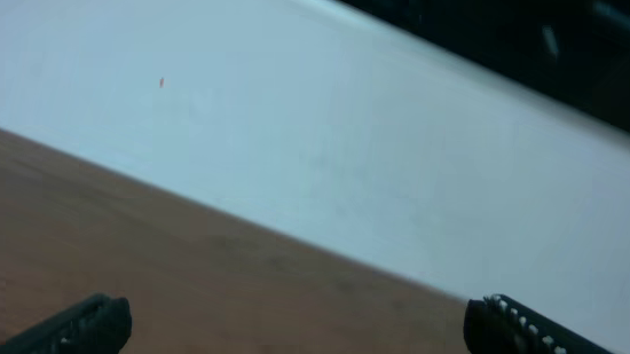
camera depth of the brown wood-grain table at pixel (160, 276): 0.428 m.
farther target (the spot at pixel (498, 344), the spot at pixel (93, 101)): The spot at pixel (93, 101).
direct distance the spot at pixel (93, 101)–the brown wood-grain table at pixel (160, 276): 0.321 m.
